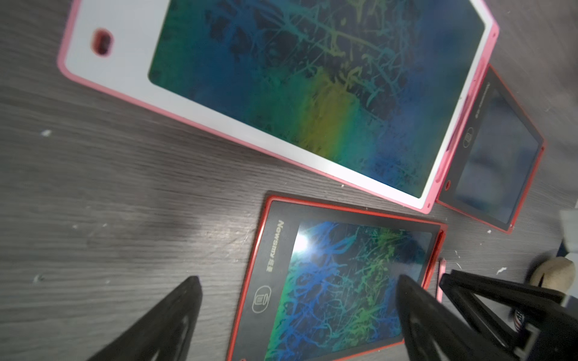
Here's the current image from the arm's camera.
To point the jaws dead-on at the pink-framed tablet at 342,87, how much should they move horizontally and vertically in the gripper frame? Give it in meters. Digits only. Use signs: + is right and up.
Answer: [0.03, 0.08]
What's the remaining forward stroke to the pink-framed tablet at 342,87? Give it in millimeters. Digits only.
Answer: 88
